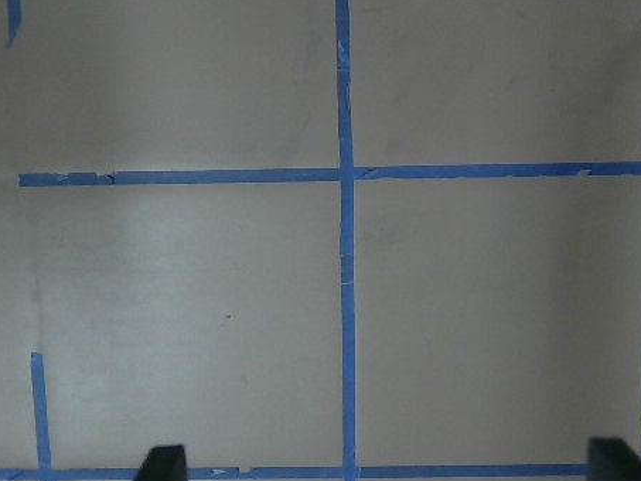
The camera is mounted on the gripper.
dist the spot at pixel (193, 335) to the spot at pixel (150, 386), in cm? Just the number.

5.5

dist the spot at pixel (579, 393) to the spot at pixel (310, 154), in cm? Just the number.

28.2

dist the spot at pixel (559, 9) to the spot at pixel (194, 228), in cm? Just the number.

31.6

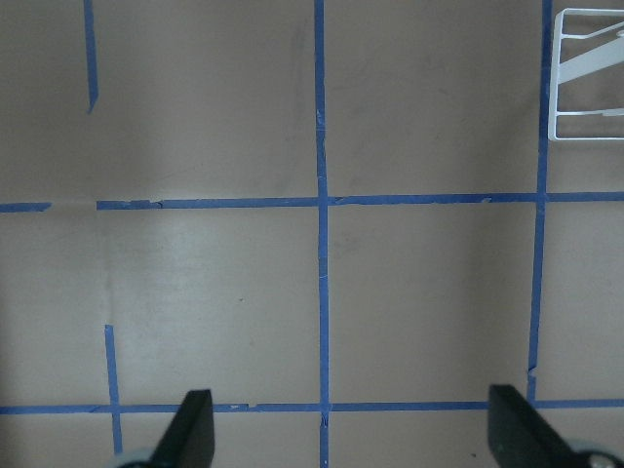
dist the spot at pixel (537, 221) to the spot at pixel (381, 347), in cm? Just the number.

22.1

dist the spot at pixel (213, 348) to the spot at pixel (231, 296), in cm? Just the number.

6.5

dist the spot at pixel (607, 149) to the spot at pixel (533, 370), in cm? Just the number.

25.7

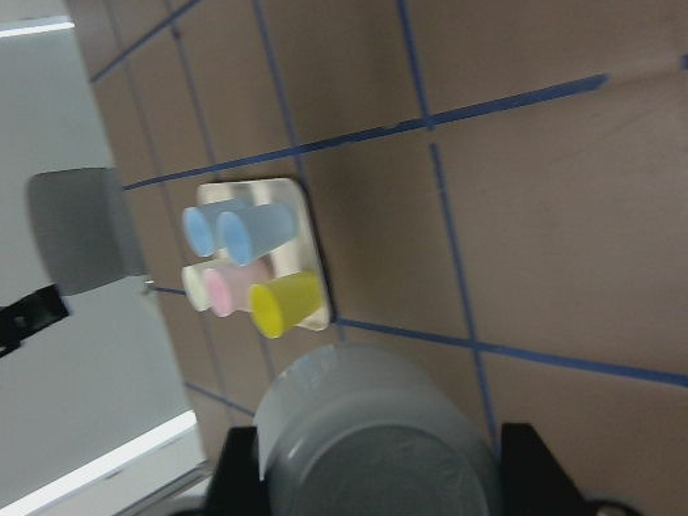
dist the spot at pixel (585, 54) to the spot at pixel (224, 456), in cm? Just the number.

42.2

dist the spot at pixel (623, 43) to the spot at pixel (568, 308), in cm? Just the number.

22.7

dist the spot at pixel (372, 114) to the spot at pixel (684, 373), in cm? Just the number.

37.7

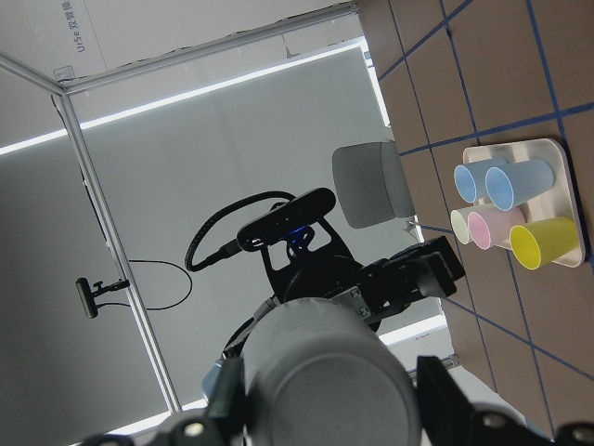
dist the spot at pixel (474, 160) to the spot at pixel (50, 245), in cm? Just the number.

192.1

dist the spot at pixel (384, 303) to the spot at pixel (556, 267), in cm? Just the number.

65.2

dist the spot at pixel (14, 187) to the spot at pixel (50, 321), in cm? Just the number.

65.6

